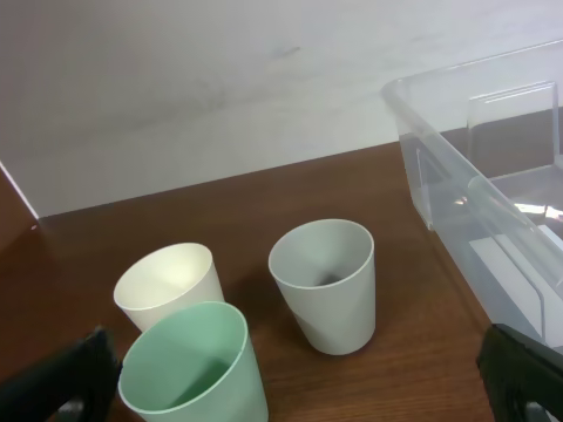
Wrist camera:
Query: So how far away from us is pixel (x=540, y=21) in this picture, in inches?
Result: I'd say 19.8in.
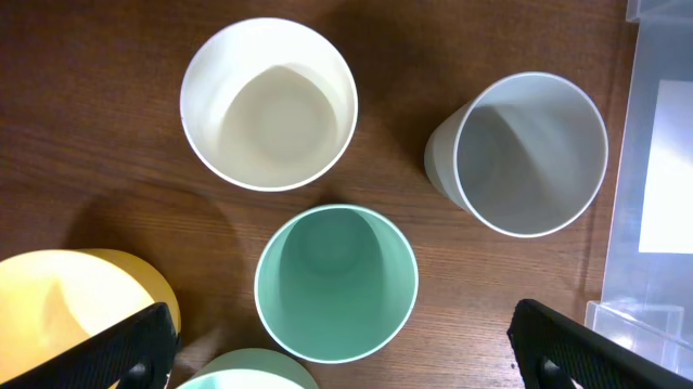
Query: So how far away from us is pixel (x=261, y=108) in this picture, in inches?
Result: I'd say 9.2in.
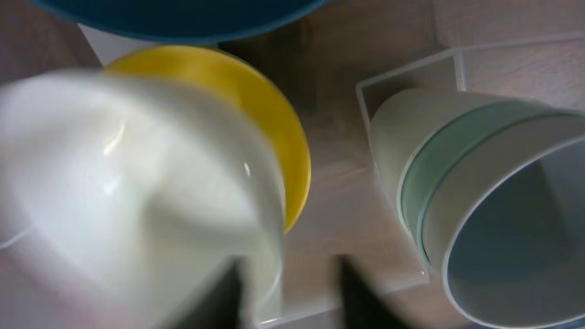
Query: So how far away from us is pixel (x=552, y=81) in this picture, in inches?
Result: I'd say 8.0in.
